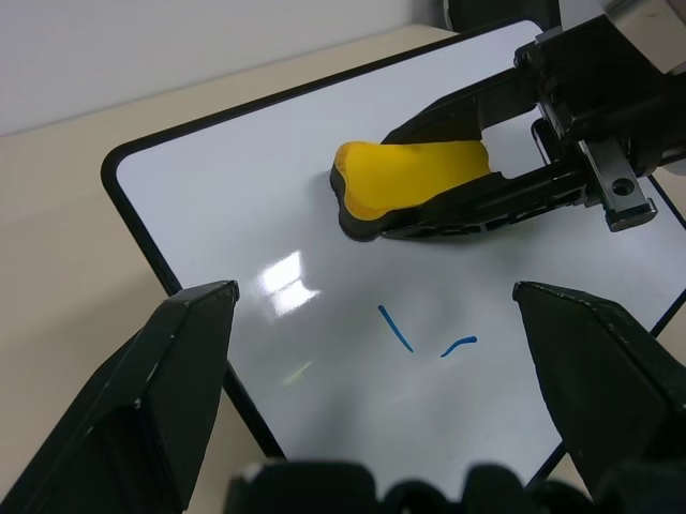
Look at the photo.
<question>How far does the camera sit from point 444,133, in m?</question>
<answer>Roughly 0.173 meters.</answer>
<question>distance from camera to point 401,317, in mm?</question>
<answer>It's 177 millimeters away.</answer>
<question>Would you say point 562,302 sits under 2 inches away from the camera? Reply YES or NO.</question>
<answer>NO</answer>
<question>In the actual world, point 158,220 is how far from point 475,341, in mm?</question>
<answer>139 millimeters or so.</answer>
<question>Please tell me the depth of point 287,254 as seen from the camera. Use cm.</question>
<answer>16.8 centimeters from the camera.</answer>
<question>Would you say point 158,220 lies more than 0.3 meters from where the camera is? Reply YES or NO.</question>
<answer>NO</answer>
